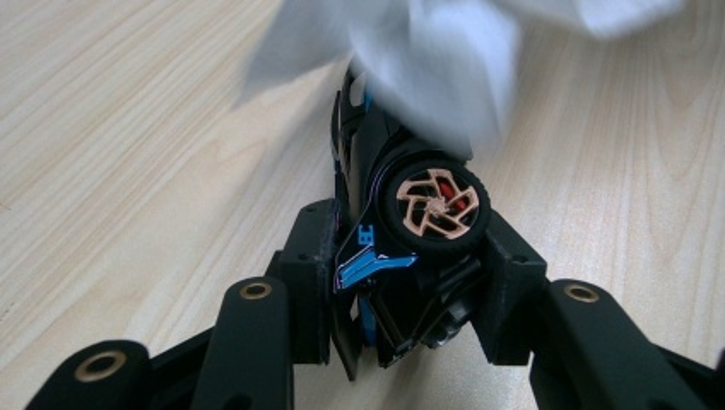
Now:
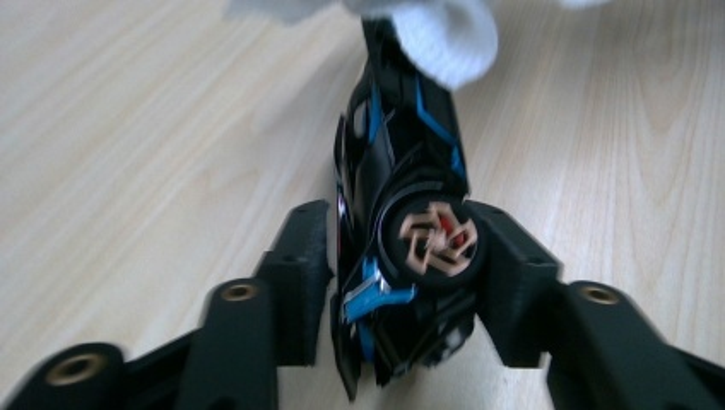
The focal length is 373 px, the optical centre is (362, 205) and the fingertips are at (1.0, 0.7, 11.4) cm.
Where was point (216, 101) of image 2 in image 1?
[227, 74]
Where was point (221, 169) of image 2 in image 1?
[230, 140]
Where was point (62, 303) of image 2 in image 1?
[71, 263]
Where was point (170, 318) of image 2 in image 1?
[176, 280]
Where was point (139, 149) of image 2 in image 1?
[150, 119]
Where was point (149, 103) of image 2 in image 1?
[162, 75]
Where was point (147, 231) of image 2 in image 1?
[157, 196]
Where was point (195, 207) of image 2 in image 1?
[204, 174]
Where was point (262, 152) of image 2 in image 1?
[271, 123]
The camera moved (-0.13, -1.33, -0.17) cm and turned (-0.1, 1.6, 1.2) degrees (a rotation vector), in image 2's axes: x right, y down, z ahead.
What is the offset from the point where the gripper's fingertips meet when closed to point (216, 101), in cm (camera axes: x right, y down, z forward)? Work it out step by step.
Match in image 1: (227, 74)
Lens distortion: small
With the camera's turn undone = (227, 74) rotated by (0.1, -1.6, -1.2) degrees = (212, 75)
Parallax in y = 75 - 101 = -26 px
Pixels from centre = 75 - 205 = -130 px
Depth = (focal length * move down - pixels from centre * move ahead) / parallax = (373 * (-1.33) - (-130) * (-0.17)) / (-26) = (-496.09 - 22.1) / (-26) = -518.19 / (-26) = 19.9 cm
Right of the camera = (x - centre x) * depth / focal length = (216 - 362) * 19.9 / 373 = -7.8 cm
Down from the camera = (y - centre y) * depth / focal length = (101 - 205) * 19.9 / 373 = -5.5 cm
From the fingertips = (right, down, depth) - fingertips = (-7.8, -5.5, 19.9) - (1.0, 0.7, 11.4) = (-8.8, -6.2, 8.5) cm
Would the fingertips close on that exact spot? no
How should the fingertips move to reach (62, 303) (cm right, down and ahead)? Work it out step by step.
Match in image 1: (71, 263)
Lens distortion: small
With the camera's turn undone = (71, 263) rotated by (0.1, -1.6, -1.2) degrees = (55, 270)
Parallax in y = 270 - 303 = -33 px
Pixels from centre = 270 - 205 = 65 px
Depth = (focal length * move down - pixels from centre * move ahead) / parallax = (373 * (-1.33) - 65 * (-0.17)) / (-33) = (-496.09 - (-11.05)) / (-33) = -485.04 / (-33) = 14.7 cm
Right of the camera: about -12.0 cm
Down from the camera: about 3.9 cm
From the fingertips = (right, down, depth) - fingertips = (-12.0, 3.9, 14.7) - (1.0, 0.7, 11.4) = (-13.0, 3.2, 3.3) cm
Would the fingertips close on that exact spot? no
